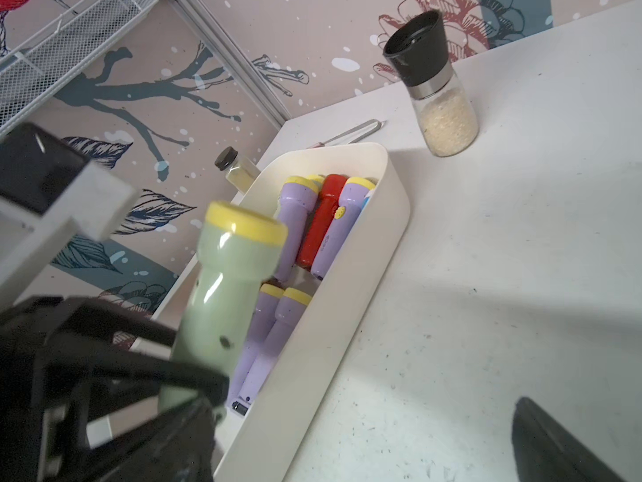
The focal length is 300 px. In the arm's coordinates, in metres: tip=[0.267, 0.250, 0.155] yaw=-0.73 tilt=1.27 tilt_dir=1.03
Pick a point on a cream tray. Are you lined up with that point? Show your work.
Cream tray: pixel (346, 302)
Spot straight below the gripper: (481, 477)
Error right in the picture ~ -0.078 m
Error up in the picture ~ 0.118 m
Picture right, in the arm's axes = (cos(yaw), sin(yaw)) = (cos(-0.73), sin(-0.73)) = (0.745, -0.667)
Picture up, in the arm's axes = (-sin(yaw), cos(yaw)) = (0.667, 0.745)
Move = error right * picture right + error up * picture up = -0.078 * (0.745, -0.667) + 0.118 * (0.667, 0.745) = (0.021, 0.140) m
New position = tip + move = (0.267, 0.250) + (0.021, 0.140) = (0.288, 0.390) m
Distance to move = sqrt(0.021**2 + 0.140**2) = 0.142 m
Lined up (within 0.02 m)? 0.142 >= 0.02, so no
